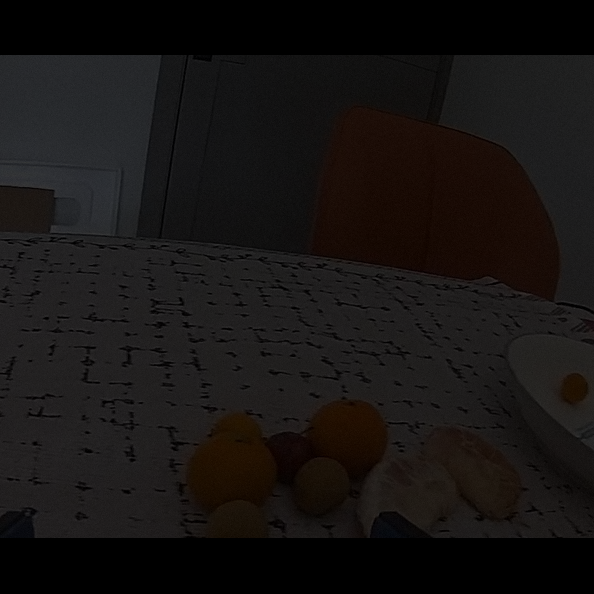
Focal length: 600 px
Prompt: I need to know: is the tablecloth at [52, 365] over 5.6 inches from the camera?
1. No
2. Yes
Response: 2. Yes

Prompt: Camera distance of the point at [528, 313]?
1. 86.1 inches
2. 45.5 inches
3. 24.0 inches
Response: 3. 24.0 inches

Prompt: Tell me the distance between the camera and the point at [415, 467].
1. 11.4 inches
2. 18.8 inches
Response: 1. 11.4 inches

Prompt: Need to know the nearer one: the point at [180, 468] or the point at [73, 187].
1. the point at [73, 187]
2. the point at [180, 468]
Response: 2. the point at [180, 468]

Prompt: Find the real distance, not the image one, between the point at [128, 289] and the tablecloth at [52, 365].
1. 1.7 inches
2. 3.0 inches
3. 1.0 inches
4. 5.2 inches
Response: 4. 5.2 inches

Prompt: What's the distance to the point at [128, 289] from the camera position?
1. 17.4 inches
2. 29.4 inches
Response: 1. 17.4 inches

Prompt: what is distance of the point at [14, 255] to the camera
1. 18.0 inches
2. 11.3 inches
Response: 1. 18.0 inches

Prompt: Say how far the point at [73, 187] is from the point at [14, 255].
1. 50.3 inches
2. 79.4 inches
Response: 1. 50.3 inches

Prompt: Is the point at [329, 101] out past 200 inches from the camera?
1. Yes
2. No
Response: 2. No

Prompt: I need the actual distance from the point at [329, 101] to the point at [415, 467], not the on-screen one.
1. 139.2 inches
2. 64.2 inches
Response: 2. 64.2 inches

